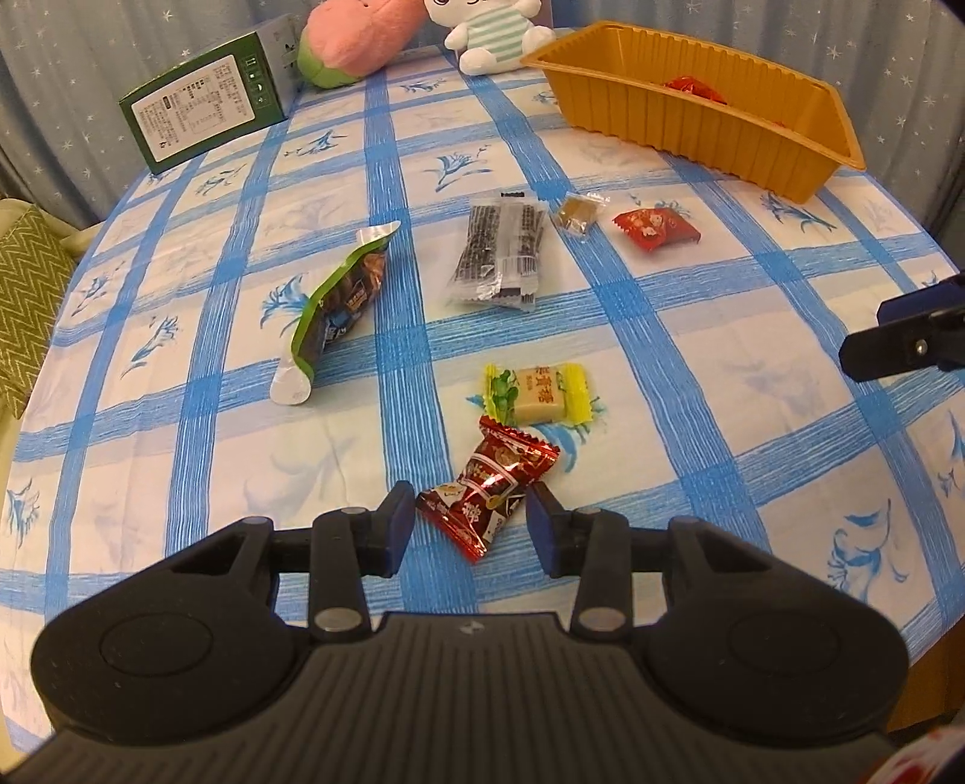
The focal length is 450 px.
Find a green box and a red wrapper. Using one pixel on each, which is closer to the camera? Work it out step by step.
Green box: pixel (239, 88), depth ≈ 39.7 cm
Red wrapper: pixel (470, 507), depth ≈ 15.9 cm
Compare the depths: 15.9 < 39.7
Answer: red wrapper
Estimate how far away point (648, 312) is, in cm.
22.0
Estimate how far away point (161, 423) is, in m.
0.22
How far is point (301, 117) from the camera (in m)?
0.45
